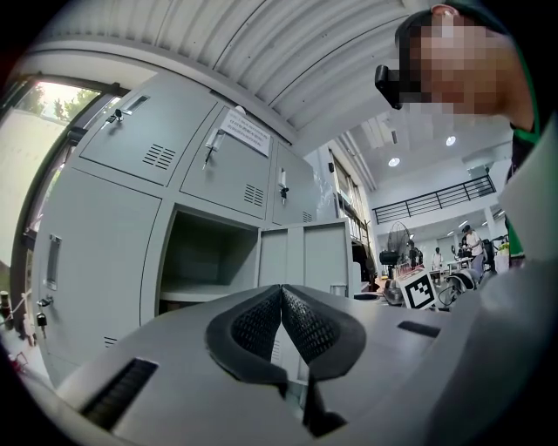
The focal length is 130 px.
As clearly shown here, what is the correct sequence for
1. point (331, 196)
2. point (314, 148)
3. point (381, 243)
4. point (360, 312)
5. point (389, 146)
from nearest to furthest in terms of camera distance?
point (360, 312) < point (331, 196) < point (314, 148) < point (389, 146) < point (381, 243)

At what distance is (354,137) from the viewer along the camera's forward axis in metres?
3.679

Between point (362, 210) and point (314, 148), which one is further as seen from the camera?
point (362, 210)

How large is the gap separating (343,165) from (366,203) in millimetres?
2009

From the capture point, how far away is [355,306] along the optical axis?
67 millimetres

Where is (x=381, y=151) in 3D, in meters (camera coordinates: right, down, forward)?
(3.928, -2.719, 3.918)

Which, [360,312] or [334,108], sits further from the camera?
[334,108]

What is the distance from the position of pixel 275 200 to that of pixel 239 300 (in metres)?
0.428

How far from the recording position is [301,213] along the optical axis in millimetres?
582

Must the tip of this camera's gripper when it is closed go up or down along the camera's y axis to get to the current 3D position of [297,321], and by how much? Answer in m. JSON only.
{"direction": "down", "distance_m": 0.019}

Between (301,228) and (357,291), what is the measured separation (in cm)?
78.8

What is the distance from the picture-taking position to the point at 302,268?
1.038 feet

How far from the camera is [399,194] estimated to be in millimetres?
4653

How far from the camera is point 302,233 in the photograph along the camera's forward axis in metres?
0.349

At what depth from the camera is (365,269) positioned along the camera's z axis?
5.784 feet

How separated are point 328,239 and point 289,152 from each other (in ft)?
1.726

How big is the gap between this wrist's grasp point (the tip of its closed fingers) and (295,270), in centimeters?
22.8

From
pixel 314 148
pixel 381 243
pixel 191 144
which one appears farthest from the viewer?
pixel 381 243

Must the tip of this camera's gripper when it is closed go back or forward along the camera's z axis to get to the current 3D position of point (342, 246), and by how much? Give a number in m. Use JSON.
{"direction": "forward", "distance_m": 0.193}

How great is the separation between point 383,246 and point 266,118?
6.480 meters

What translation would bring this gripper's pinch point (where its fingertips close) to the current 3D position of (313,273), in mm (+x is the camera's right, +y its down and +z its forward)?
(79, 77, 201)

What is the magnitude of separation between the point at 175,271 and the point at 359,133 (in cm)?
545.3

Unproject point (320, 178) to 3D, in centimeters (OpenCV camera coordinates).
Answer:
(33.7, -35.5, 100.7)

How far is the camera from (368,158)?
4.394 m

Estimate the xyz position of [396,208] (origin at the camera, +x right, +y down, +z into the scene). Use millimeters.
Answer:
(5240, -599, 4710)

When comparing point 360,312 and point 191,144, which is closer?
point 360,312

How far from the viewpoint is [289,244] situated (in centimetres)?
35.5
